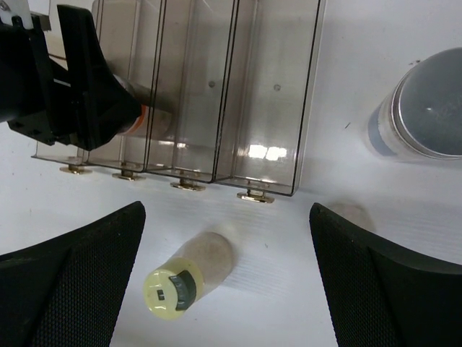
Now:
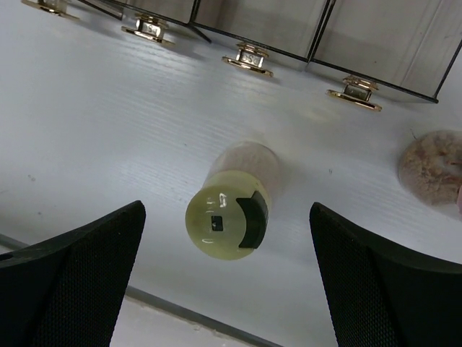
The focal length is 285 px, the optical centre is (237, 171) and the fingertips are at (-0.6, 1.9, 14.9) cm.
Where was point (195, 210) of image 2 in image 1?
[147, 286]
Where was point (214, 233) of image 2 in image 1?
[160, 301]
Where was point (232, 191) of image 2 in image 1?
[166, 272]
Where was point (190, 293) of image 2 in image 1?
out of view
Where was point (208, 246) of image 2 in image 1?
[158, 311]
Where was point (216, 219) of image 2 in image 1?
[160, 292]
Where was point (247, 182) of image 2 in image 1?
[179, 264]
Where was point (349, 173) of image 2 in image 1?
[279, 245]
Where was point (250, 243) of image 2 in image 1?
[182, 307]
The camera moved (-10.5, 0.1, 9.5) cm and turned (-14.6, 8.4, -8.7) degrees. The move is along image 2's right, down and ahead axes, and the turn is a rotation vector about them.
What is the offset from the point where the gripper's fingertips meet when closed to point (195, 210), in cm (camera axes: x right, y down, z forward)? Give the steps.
Match in image 1: (147, 286)
Lens distortion: small
With the camera's turn undone = (147, 286) rotated by (14.6, -8.4, 8.7) degrees = (94, 195)
Parallax in x = 94 - 195 = -101 px
Pixels from centre = 94 - 237 = -143 px
Depth = (focal length * move right - pixels from centre * move ahead) / parallax = (285 * (-10.5) - (-143) * 9.5) / (-101) = (-2992.5 - (-1358.5)) / (-101) = -1634 / (-101) = 16.2 cm
Right of the camera = (x - centre x) * depth / focal length = (195 - 237) * 16.2 / 285 = -2.4 cm
Down from the camera = (y - centre y) * depth / focal length = (210 - 171) * 16.2 / 285 = 2.2 cm
Offset = (right, down, depth) - fingertips = (-2.4, 2.2, 16.2) - (-0.6, 1.9, 14.9) = (-1.8, 0.3, 1.3) cm
Between the fingers? maybe
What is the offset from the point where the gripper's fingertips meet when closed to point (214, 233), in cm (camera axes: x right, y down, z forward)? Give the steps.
Match in image 1: (160, 301)
Lens distortion: small
With the camera's turn undone = (160, 301) rotated by (14.6, -8.4, 8.7) degrees = (107, 210)
Parallax in x = 107 - 214 = -107 px
Pixels from centre = 107 - 237 = -130 px
Depth = (focal length * move right - pixels from centre * move ahead) / parallax = (285 * (-10.5) - (-130) * 9.5) / (-107) = (-2992.5 - (-1235)) / (-107) = -1757.5 / (-107) = 16.4 cm
Right of the camera = (x - centre x) * depth / focal length = (214 - 237) * 16.4 / 285 = -1.3 cm
Down from the camera = (y - centre y) * depth / focal length = (233 - 171) * 16.4 / 285 = 3.6 cm
Offset = (right, down, depth) - fingertips = (-1.3, 3.6, 16.4) - (-0.6, 1.9, 14.9) = (-0.7, 1.7, 1.5) cm
Between the fingers? no
